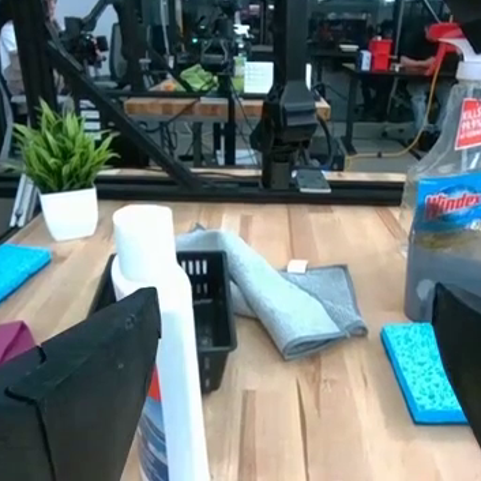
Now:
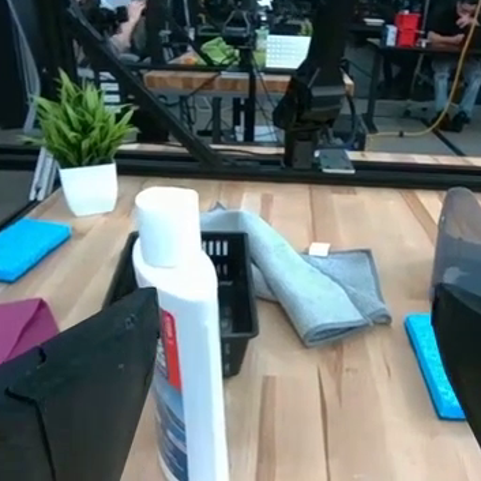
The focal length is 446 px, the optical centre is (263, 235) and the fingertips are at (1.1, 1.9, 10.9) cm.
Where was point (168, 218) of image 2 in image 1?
[143, 234]
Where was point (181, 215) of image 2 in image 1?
[156, 231]
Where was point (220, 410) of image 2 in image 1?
[199, 421]
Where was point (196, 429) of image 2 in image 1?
[177, 439]
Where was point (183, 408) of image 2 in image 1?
[163, 419]
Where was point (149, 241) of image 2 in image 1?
[126, 256]
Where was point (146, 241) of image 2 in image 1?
[123, 257]
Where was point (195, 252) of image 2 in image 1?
[171, 265]
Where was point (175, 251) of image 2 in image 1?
[150, 264]
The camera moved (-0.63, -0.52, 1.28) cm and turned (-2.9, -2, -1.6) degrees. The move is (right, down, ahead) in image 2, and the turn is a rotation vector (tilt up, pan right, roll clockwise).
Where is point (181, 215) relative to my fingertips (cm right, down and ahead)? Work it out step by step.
Same point in image 1: (156, 231)
Lens distortion: small
Without the rotation = (156, 231) rotated by (2.9, 2, 1.6) degrees = (173, 206)
Disparity in y = 206 - 215 = -9 px, too small to triangulate
Depth ≈ 18.7 cm
Right of the camera = (x - centre x) * depth / focal length = (181 - 263) * 18.7 / 446 = -3.4 cm
Down from the camera = (y - centre y) * depth / focal length = (215 - 235) * 18.7 / 446 = -0.8 cm
Offset = (right, down, depth) - fingertips = (-3.4, -0.8, 18.7) - (1.1, 1.9, 10.9) = (-4.5, -2.7, 7.8) cm
Between the fingers? no
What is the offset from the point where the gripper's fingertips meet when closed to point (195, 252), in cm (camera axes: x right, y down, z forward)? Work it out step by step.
Same point in image 1: (171, 265)
Lens distortion: small, but the point shifts too little to triangulate reliably
Depth ≈ 19.5 cm
Right of the camera = (x - centre x) * depth / focal length = (195 - 263) * 19.5 / 446 = -3.0 cm
Down from the camera = (y - centre y) * depth / focal length = (252 - 235) * 19.5 / 446 = 0.7 cm
Offset = (right, down, depth) - fingertips = (-3.0, 0.7, 19.5) - (1.1, 1.9, 10.9) = (-4.1, -1.2, 8.6) cm
Between the fingers? no
